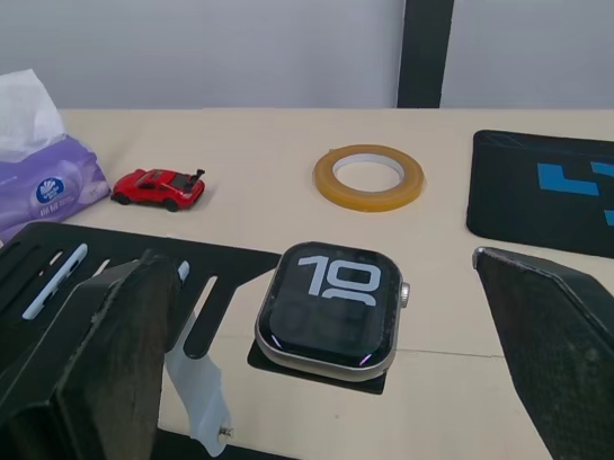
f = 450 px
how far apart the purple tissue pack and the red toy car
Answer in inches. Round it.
5 inches

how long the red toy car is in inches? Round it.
4 inches

